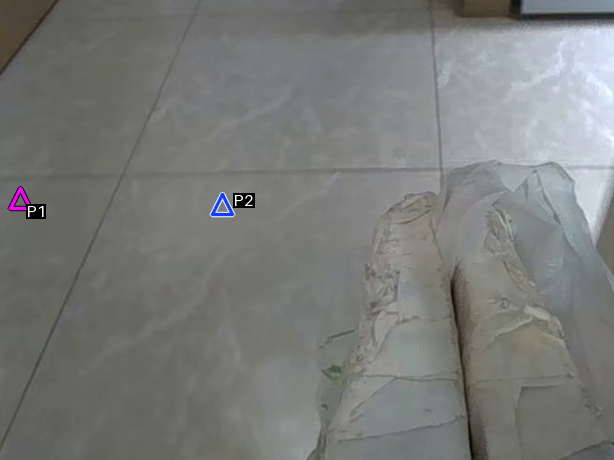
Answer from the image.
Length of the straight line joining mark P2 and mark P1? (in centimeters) 38.2 cm
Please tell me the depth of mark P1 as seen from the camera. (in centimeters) 119.3 cm
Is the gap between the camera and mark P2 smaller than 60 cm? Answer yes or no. No
